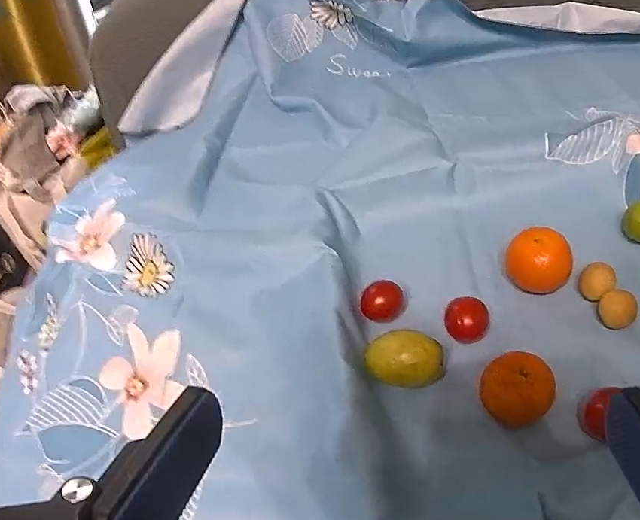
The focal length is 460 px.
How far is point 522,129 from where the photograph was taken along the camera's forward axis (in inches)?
15.81

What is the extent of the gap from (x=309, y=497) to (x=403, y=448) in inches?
2.35

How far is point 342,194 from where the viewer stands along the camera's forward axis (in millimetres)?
371

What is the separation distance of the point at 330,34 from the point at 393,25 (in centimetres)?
8.9

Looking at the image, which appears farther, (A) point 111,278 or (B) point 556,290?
(A) point 111,278

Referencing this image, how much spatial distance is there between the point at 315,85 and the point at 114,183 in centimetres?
27.5

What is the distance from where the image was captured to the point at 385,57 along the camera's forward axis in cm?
57.2

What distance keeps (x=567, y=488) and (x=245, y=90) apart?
0.543 m

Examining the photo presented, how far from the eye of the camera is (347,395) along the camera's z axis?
0.240 metres

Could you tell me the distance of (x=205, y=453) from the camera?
0.100 meters

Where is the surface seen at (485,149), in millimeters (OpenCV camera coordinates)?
(136, -94, 361)

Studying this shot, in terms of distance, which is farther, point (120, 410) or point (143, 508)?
point (120, 410)

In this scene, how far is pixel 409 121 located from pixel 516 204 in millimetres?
137

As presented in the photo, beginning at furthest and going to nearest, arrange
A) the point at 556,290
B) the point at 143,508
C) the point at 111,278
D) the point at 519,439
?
the point at 111,278 > the point at 556,290 > the point at 519,439 > the point at 143,508

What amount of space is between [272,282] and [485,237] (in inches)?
6.39

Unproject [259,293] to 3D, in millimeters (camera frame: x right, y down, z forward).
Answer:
(-45, 24, 336)

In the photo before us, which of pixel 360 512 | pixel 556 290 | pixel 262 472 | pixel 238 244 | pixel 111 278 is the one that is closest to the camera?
pixel 360 512

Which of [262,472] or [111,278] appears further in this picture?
[111,278]

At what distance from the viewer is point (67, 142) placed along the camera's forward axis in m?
0.634

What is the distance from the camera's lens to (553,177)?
349 mm

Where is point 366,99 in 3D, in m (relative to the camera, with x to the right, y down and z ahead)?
(0.048, -0.181, 0.499)

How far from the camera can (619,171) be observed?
0.329m

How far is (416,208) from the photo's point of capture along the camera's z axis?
366 millimetres
